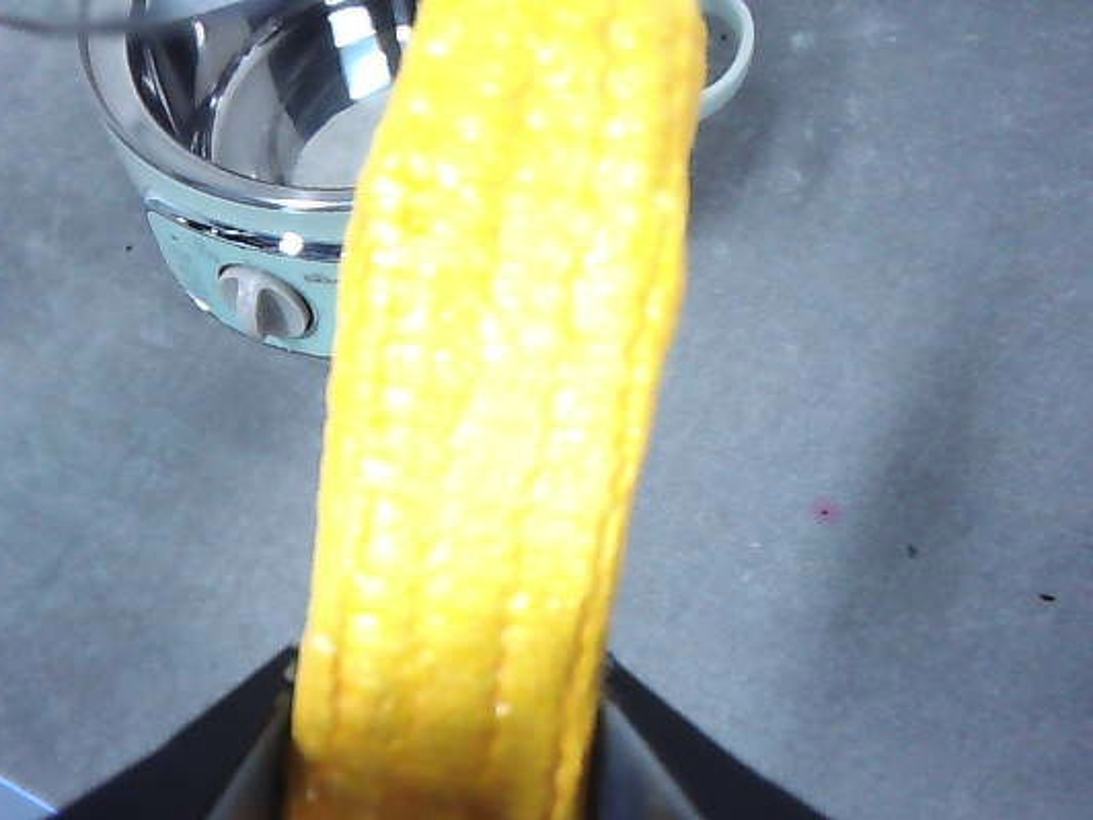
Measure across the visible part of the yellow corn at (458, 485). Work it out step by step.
True size ~ 3.3 cm
Edges: (324, 471), (630, 505)
Size in the image = sqrt((630 - 324)**2 + (505 - 471)**2) = 308 px
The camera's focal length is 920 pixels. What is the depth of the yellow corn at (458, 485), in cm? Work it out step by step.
Distance = focal length * true size / size in the image = 920 * 3.3 / 308 = 9.9 cm
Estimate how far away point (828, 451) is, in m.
0.41
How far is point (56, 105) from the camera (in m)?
0.54
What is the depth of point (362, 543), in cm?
9.8
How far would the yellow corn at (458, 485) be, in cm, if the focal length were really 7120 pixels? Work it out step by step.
Distance = focal length * true size / size in the image = 7120 * 3.3 / 308 = 76.3 cm
